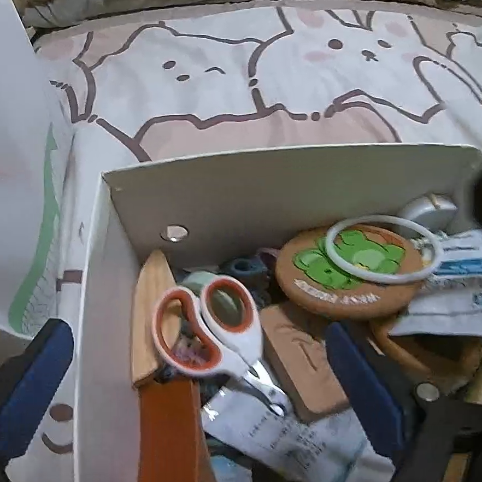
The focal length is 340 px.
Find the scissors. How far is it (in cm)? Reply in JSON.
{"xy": [228, 345], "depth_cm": 18.0}
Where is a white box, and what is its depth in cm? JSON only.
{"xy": [244, 201], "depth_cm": 21.4}
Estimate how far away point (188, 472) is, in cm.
14.0
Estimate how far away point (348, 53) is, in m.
0.421
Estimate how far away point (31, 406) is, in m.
0.074
